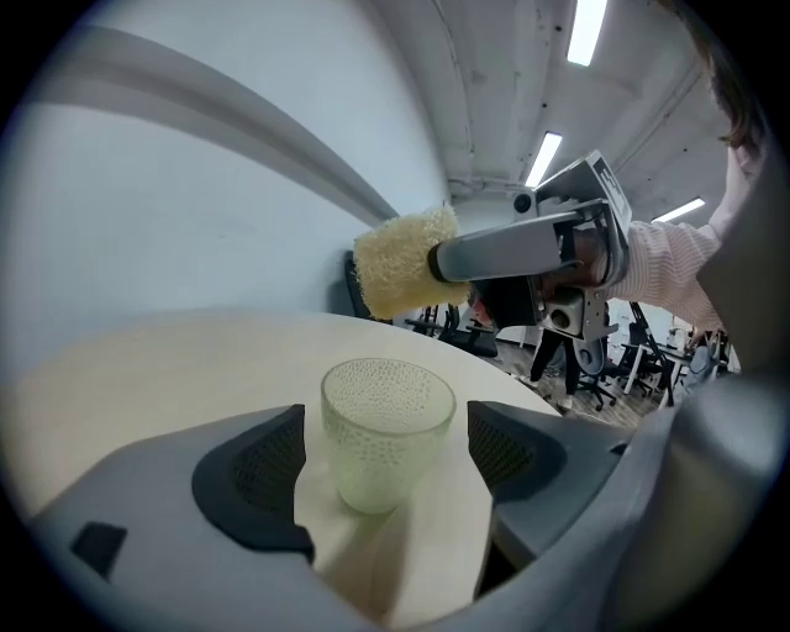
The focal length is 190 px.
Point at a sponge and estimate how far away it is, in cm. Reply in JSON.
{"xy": [396, 279], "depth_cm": 11.6}
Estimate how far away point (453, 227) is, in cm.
10.8
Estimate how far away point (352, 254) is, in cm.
117.7
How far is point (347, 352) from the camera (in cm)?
37.5
